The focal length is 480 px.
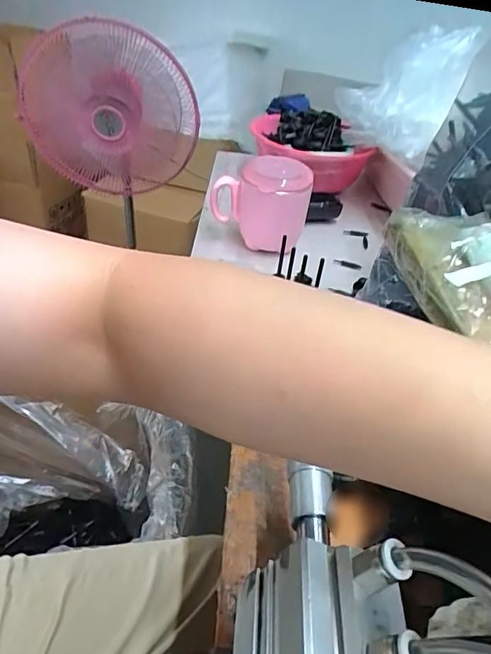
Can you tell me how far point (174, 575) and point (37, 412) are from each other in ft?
1.36

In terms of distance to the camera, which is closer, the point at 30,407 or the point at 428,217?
the point at 428,217

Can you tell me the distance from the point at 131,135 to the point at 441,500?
0.94 meters

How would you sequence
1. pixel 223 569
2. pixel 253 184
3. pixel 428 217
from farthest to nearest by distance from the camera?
pixel 253 184
pixel 428 217
pixel 223 569

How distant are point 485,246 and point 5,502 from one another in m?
0.79

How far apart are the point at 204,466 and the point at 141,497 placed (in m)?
0.17

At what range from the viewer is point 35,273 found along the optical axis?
0.19 m

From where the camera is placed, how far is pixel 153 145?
1051mm

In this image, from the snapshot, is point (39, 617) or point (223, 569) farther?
point (39, 617)

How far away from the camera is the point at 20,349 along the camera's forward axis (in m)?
0.20

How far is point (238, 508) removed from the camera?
30.9 centimetres

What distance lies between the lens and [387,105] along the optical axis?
578mm

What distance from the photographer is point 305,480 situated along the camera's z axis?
0.25 metres

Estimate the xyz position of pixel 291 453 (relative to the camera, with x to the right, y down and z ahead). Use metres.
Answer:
(0.016, 0.045, 0.172)

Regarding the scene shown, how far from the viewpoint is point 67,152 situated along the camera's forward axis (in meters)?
1.01

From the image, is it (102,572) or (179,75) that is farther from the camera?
(179,75)

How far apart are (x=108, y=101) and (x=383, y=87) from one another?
1.798 feet

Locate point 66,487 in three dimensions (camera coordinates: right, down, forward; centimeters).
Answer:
(-32.0, 28.8, 86.4)

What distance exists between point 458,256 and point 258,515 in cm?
20.1

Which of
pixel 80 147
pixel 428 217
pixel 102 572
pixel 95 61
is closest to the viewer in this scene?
pixel 428 217

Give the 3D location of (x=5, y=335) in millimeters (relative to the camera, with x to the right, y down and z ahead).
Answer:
(-98, 3, 197)

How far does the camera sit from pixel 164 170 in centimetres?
110.9

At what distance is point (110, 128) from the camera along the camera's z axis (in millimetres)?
946
